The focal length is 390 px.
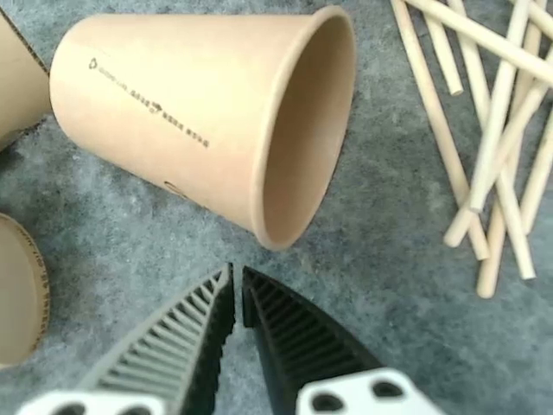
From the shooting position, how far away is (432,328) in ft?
0.461

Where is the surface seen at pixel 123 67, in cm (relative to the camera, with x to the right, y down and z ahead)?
(-4.3, -4.0, 10.9)

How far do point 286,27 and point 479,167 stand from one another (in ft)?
0.304

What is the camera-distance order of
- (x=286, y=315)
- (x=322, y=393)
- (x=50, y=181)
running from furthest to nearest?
(x=50, y=181), (x=286, y=315), (x=322, y=393)

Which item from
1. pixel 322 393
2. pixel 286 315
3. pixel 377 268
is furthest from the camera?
pixel 377 268

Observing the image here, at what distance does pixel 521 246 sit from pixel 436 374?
55 millimetres

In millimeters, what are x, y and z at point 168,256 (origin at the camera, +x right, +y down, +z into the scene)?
(-44, 19, 159)

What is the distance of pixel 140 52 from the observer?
10.8cm

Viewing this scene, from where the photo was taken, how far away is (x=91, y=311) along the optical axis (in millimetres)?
157

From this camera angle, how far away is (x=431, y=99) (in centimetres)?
16.2

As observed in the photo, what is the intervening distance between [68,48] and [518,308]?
0.172 meters

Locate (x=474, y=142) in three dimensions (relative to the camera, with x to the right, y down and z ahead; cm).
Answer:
(8.0, -2.7, 15.7)

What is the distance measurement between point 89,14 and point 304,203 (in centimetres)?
15.3

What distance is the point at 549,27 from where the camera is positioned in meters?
0.157

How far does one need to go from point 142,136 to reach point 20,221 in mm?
100

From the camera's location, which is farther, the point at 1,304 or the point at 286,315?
the point at 1,304

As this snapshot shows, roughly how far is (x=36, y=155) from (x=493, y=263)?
0.197m

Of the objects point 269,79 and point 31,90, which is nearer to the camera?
point 269,79

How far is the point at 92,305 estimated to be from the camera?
0.158 m

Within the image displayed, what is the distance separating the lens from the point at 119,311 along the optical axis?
0.511 feet

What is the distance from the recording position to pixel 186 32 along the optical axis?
10.6 cm

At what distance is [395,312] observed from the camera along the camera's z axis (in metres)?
0.144

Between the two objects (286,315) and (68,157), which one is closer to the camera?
(286,315)
